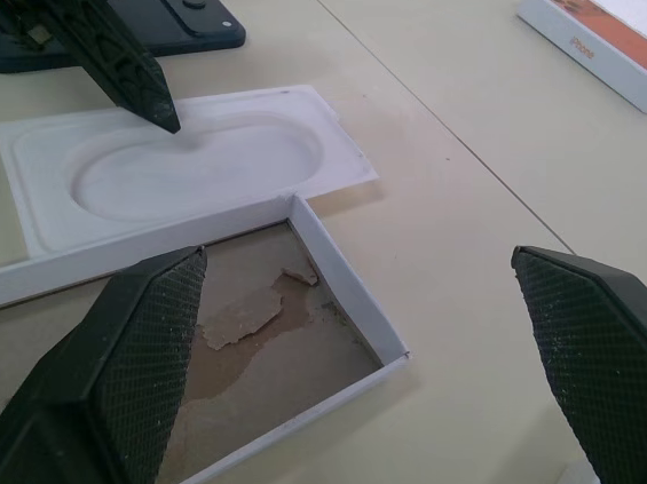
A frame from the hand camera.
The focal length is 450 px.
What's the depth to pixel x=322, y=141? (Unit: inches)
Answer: 10.8 inches
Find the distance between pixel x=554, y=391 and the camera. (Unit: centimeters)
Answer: 8.7 centimeters
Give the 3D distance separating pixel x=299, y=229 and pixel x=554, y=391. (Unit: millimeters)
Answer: 150 millimeters
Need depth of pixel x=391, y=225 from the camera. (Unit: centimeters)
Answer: 24.6 centimeters
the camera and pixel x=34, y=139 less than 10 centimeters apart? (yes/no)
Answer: no
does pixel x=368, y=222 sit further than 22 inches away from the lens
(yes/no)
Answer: no
